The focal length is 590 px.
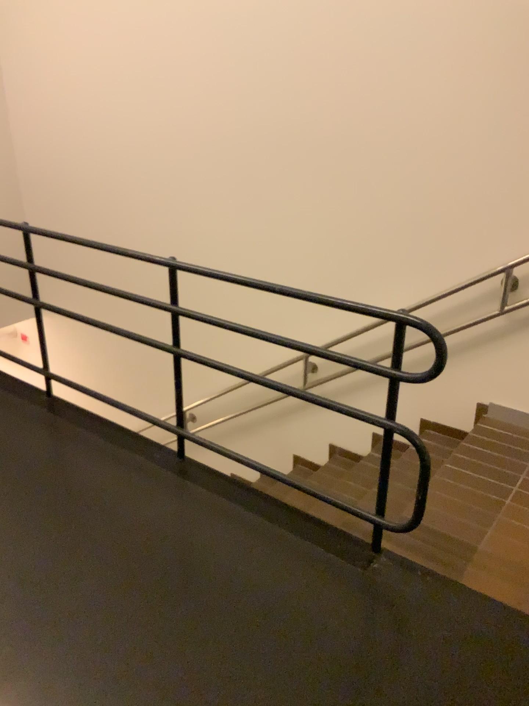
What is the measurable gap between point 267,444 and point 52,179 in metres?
2.55

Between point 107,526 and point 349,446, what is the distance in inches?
67.9

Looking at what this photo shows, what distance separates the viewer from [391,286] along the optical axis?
3043 millimetres

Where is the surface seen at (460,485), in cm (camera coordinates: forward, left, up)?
(243, -81, -58)

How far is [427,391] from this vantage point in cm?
311

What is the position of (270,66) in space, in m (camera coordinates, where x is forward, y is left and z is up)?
(3.05, -0.03, 1.44)

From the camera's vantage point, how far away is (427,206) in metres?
2.78

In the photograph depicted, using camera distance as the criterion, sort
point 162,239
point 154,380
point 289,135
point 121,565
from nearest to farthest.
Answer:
point 121,565 < point 289,135 < point 162,239 < point 154,380

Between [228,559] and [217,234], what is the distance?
7.15ft

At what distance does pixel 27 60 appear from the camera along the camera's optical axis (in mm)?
4184

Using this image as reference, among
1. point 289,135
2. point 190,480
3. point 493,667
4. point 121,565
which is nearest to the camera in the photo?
point 493,667

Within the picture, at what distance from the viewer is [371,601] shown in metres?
1.85

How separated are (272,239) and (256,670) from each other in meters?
2.33

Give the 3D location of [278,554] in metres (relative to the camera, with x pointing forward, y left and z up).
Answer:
(2.04, -0.05, -0.72)

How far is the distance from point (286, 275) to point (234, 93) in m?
1.04

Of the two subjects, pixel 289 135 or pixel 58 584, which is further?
pixel 289 135

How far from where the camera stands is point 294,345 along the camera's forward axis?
201 centimetres

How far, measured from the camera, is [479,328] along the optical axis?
2.84 meters

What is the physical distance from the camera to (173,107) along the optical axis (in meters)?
3.52

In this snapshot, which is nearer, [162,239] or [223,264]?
[223,264]

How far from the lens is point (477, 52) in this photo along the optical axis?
8.00ft

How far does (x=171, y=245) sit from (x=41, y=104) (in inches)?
57.7

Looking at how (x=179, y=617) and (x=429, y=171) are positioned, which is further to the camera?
(x=429, y=171)
